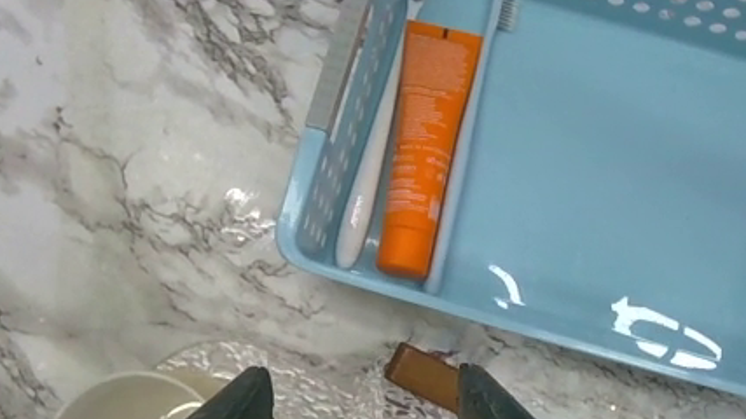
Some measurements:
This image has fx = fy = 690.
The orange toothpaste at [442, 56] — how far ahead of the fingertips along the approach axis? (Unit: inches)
About 10.9 in along the axis.
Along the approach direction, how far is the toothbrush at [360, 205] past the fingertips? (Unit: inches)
Around 8.2 in forward.
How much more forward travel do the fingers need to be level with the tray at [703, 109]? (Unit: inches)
Roughly 10.2 in ahead of the tips.
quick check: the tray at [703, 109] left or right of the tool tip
Right, no doubt.
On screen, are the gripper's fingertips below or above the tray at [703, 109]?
The gripper's fingertips appear below the tray at [703, 109] in the photo.
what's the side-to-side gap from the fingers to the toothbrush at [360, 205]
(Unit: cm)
Just about 1.1 cm left.
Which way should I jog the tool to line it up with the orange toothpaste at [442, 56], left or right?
right
